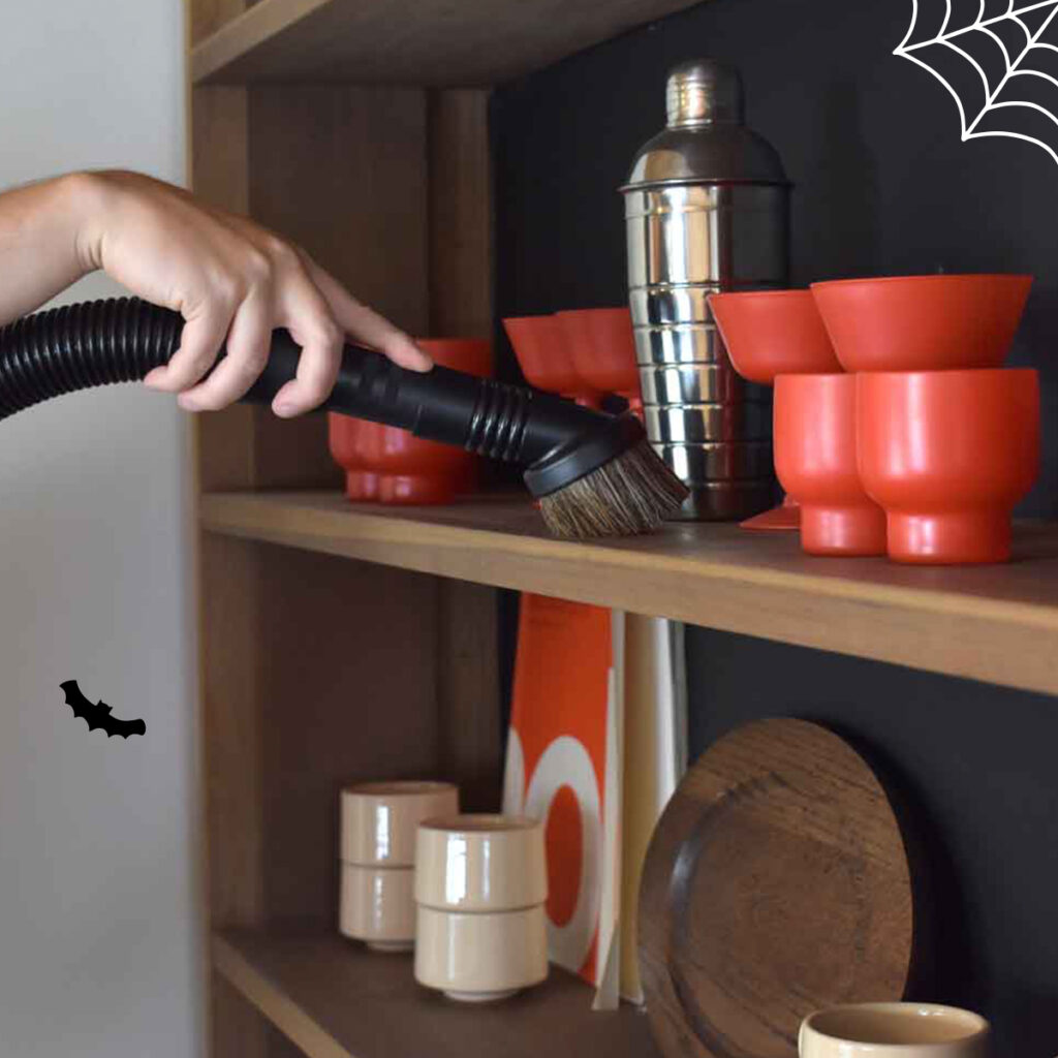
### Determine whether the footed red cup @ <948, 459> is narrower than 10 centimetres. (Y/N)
Y

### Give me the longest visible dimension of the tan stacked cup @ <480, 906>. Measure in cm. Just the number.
11

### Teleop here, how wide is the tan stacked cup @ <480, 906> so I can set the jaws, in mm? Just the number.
75

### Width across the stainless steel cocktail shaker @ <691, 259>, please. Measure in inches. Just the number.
3

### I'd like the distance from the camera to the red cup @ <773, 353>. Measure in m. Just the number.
1.37

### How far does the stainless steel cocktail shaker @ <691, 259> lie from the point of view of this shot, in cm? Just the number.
147

